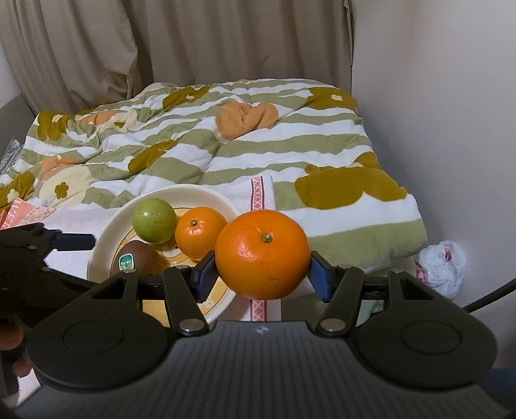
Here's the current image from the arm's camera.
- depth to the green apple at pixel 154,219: 250 millimeters
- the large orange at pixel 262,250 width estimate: 50 millimeters
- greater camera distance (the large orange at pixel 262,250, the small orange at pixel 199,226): the small orange
